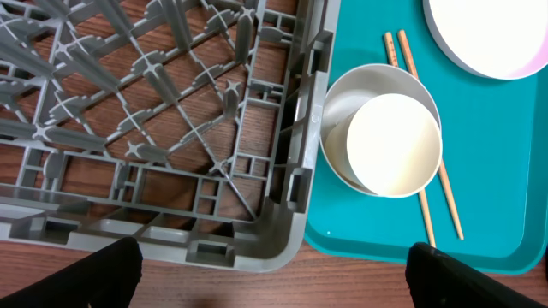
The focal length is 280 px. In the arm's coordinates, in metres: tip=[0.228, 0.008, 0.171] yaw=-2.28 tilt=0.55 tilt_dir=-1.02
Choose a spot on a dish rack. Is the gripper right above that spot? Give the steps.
Dish rack: at (52, 216)
Spot straight below the gripper: (241, 202)
Gap right in the picture ~ -0.122 m
Gap up in the picture ~ -0.001 m
Picture right, in the arm's axes = (cos(yaw), sin(yaw)) = (cos(-2.28), sin(-2.28)) = (-0.651, -0.759)
Picture up, in the arm's axes = (-sin(yaw), cos(yaw)) = (0.759, -0.651)
Move = gap right * picture right + gap up * picture up = -0.122 * (-0.651, -0.759) + (-0.001) * (0.759, -0.651) = (0.079, 0.093) m
New position = tip + move = (0.228, 0.008) + (0.079, 0.093) = (0.307, 0.101) m
Distance to move = sqrt(0.079**2 + 0.093**2) = 0.122 m
Lined up (within 0.02 m)? 0.122 >= 0.02, so no
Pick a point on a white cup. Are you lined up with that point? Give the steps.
White cup: at (383, 144)
Spot straight below the gripper: (241, 202)
Gap right in the picture ~ 0.099 m
Gap up in the picture ~ 0.049 m
Picture right, in the arm's axes = (cos(yaw), sin(yaw)) = (cos(-2.28), sin(-2.28)) = (-0.651, -0.759)
Picture up, in the arm's axes = (-sin(yaw), cos(yaw)) = (0.759, -0.651)
Move = gap right * picture right + gap up * picture up = 0.099 * (-0.651, -0.759) + 0.049 * (0.759, -0.651) = (-0.027, -0.107) m
New position = tip + move = (0.228, 0.008) + (-0.027, -0.107) = (0.201, -0.099) m
Distance to move = sqrt((-0.027)**2 + (-0.107)**2) = 0.110 m
Lined up (within 0.02 m)? 0.110 >= 0.02, so no
